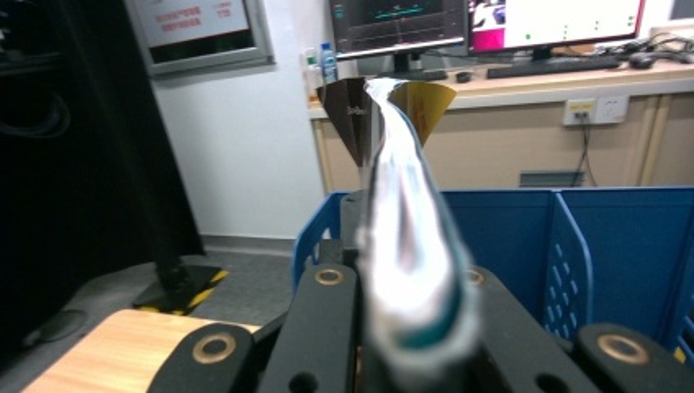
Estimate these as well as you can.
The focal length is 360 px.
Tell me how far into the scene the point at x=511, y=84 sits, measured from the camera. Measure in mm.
Roughly 1258 mm.
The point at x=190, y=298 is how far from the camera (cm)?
Roughly 161.6 cm.
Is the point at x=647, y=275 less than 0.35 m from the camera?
Yes.
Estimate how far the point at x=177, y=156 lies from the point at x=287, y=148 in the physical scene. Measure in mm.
Roughly 600 mm.
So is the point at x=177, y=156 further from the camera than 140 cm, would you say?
Yes.
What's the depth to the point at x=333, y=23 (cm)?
Roughly 166.0 cm.
